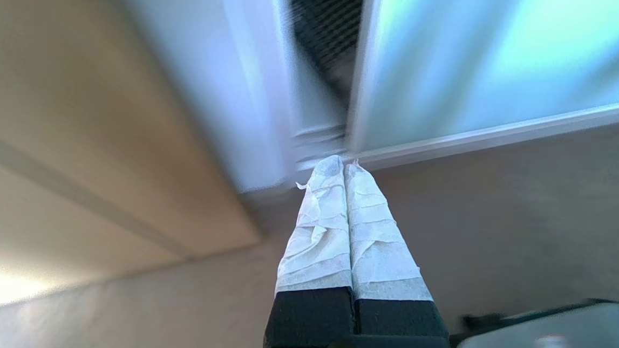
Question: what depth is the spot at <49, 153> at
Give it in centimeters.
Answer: Roughly 33.9 cm from the viewpoint.

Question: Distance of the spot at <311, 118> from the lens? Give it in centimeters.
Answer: I'd estimate 89.2 cm.

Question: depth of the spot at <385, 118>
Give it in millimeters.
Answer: 724 mm from the camera.

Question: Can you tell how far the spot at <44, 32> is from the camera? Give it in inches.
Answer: Maybe 9.4 in.

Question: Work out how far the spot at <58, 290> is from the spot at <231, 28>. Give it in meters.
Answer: About 0.725 m, straight-line.

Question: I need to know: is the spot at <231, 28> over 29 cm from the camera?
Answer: yes

